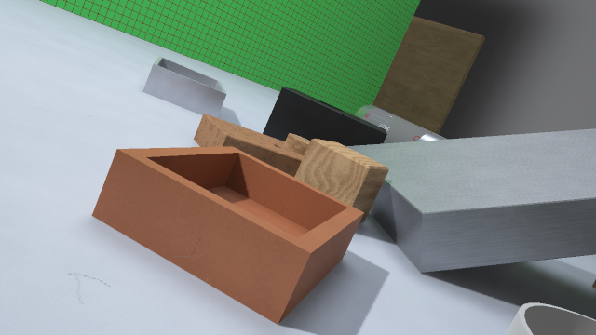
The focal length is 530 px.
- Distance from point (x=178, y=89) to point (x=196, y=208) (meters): 0.26
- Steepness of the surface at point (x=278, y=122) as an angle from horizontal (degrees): 90
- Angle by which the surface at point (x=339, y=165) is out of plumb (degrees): 0
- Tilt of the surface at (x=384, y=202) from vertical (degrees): 26
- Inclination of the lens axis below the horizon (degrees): 10
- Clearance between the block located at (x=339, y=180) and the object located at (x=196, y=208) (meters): 0.04
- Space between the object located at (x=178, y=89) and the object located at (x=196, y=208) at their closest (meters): 0.18
